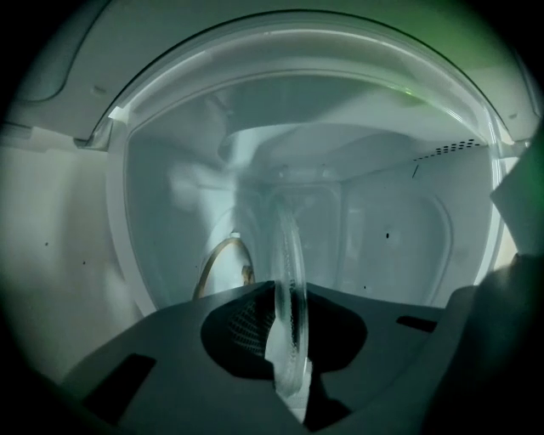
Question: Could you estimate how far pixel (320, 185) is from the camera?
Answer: About 25.7cm from the camera.

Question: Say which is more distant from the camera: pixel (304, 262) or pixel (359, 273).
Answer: Pixel (304, 262) sits farther back.

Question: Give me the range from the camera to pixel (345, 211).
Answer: Around 25.9cm.

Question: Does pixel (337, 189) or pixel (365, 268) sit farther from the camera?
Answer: Pixel (337, 189) is farther.

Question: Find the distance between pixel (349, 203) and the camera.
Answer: That's 24.8cm.

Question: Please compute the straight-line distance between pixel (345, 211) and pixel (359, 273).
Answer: Close to 13.3cm.

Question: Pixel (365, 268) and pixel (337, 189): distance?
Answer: Somewhere around 17.0cm.

